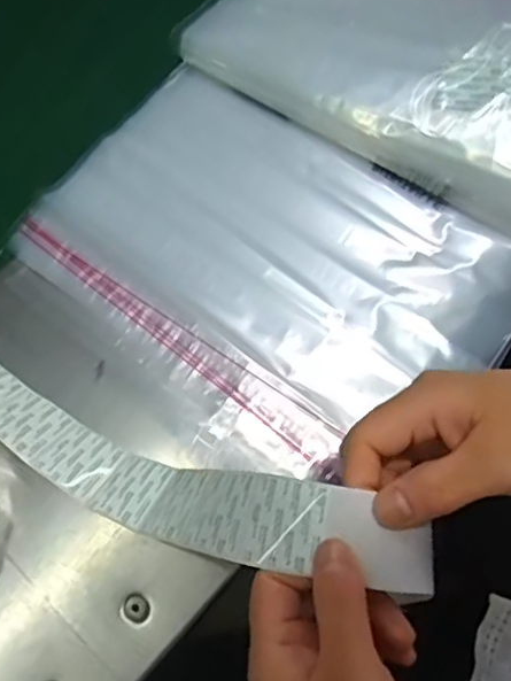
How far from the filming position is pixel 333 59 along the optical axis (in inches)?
17.26

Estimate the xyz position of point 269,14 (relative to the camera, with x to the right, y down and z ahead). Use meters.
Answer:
(0.010, -0.230, 0.467)

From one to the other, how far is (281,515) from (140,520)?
93mm

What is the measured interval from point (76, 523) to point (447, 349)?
0.237m

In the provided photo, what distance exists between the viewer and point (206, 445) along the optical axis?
1.248 feet

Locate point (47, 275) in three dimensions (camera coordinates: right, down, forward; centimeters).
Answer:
(-13.3, -4.2, 42.9)

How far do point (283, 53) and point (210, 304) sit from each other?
0.604 ft

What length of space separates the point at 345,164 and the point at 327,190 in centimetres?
2.2

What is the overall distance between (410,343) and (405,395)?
112mm

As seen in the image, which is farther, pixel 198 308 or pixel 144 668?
pixel 198 308

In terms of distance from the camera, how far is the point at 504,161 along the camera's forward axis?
410 mm

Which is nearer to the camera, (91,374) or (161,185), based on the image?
(91,374)

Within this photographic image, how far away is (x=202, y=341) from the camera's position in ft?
1.316

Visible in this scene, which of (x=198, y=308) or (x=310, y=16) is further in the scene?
(x=310, y=16)

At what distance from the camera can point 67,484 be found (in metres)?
0.365

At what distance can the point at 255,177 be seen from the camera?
449 mm

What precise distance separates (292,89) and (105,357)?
21.7 cm

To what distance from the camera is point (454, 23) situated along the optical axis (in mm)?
435

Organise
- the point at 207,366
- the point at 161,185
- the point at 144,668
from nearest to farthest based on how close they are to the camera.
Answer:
the point at 144,668, the point at 207,366, the point at 161,185

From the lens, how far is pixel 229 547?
0.957 feet

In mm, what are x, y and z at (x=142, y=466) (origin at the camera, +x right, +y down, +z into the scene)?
(-63, 70, 370)

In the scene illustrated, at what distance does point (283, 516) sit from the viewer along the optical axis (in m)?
0.286

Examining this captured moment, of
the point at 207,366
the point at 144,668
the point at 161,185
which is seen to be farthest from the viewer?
the point at 161,185
